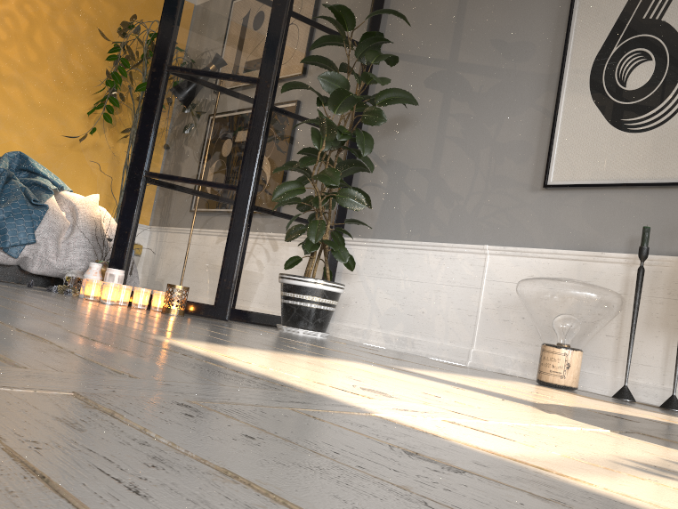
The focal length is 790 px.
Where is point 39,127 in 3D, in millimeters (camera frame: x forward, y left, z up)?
(6263, 2366, 1004)

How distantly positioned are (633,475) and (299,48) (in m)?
3.85

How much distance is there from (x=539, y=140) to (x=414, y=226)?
0.89 m

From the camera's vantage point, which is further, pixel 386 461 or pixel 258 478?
pixel 386 461

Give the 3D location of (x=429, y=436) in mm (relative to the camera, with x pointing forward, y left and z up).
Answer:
(1094, -125, -251)

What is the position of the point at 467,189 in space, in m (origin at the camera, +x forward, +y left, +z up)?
(4.08, -0.67, 0.34)

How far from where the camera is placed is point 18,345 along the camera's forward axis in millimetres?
1336

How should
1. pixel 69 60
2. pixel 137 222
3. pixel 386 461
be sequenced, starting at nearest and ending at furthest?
pixel 386 461 → pixel 137 222 → pixel 69 60

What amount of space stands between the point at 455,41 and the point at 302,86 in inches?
37.9

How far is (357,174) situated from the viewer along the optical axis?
4.81m

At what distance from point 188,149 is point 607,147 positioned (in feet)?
6.59

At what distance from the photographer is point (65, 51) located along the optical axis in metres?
6.35

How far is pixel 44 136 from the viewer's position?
248 inches

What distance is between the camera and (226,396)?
1.14m

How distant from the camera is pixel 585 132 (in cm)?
355

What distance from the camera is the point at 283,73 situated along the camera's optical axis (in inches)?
177

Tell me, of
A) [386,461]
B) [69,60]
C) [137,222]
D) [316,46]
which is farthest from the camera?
[69,60]

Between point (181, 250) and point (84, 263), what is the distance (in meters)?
0.62

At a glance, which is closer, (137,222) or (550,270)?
(550,270)

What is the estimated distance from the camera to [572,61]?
12.0 ft

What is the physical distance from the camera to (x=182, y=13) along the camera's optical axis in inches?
158

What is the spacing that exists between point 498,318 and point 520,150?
0.83 meters

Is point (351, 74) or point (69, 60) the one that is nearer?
point (351, 74)
